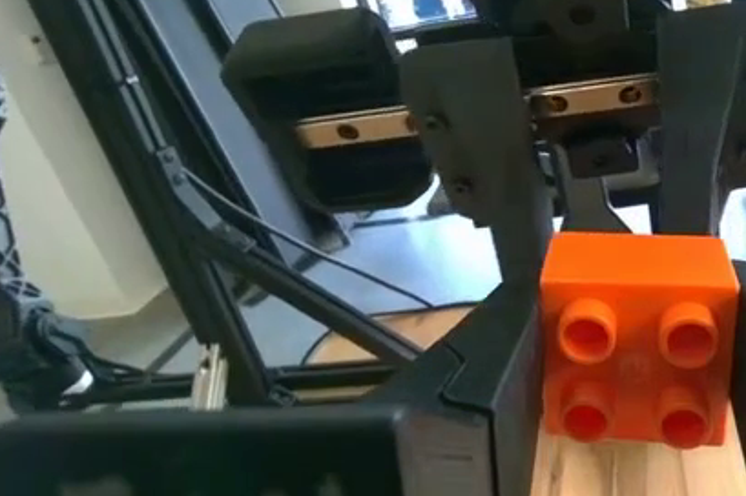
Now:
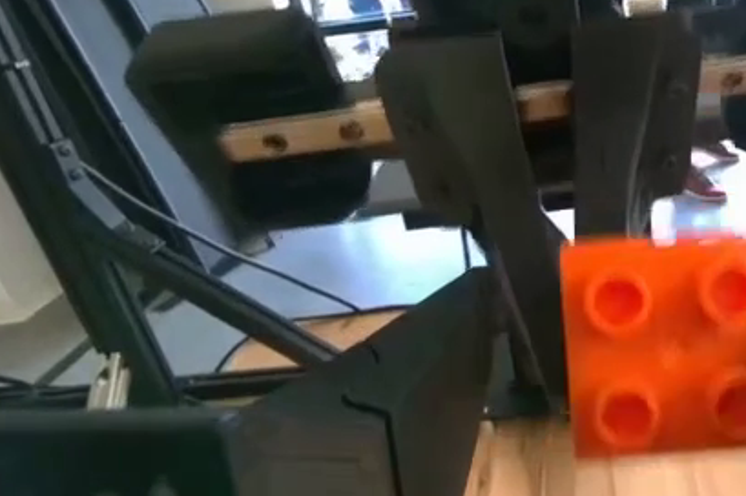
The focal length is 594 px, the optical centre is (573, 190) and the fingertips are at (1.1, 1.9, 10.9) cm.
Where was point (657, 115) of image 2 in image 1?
[739, 107]
